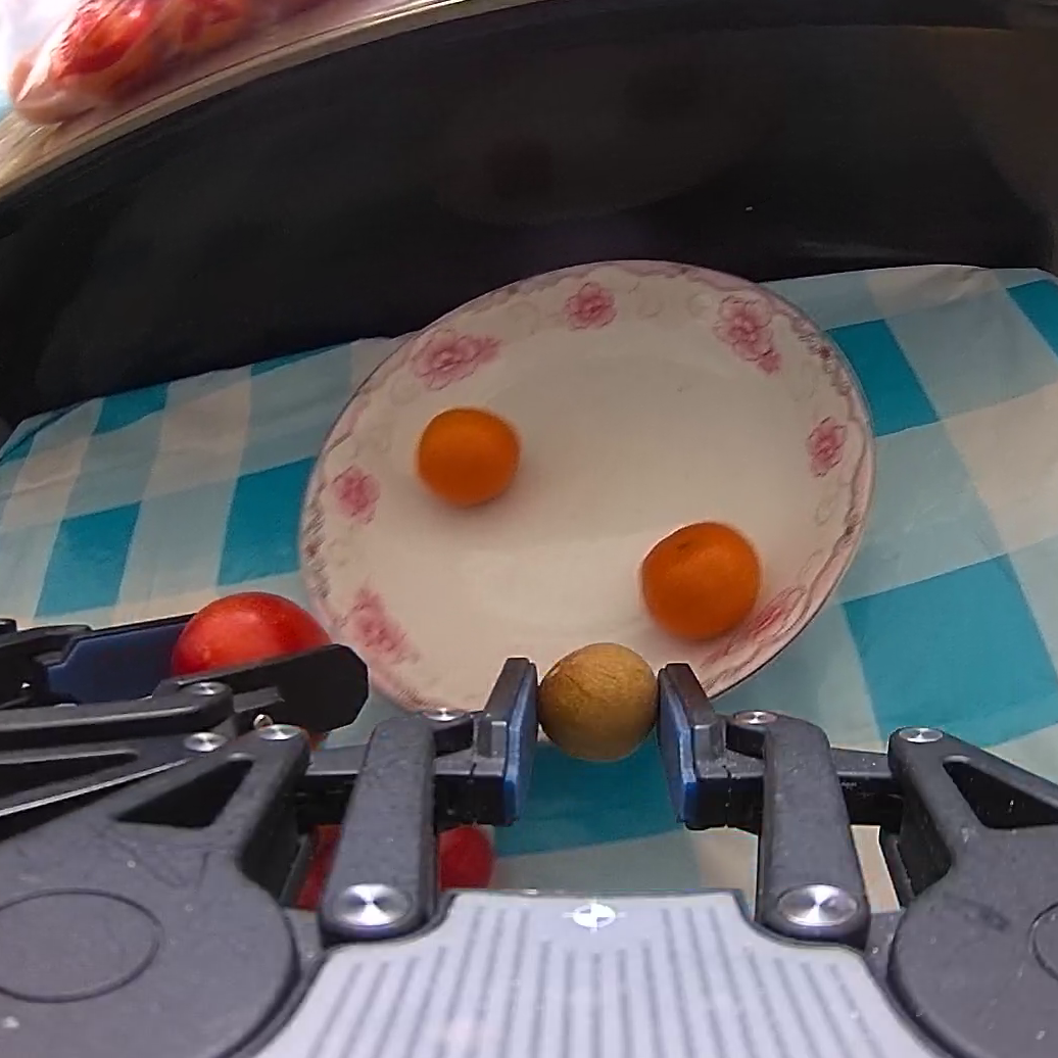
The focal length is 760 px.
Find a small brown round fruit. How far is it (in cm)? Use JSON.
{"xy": [598, 702], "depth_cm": 13.1}
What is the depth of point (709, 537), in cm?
20.2
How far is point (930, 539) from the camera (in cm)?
22.1
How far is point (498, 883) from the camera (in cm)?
19.3
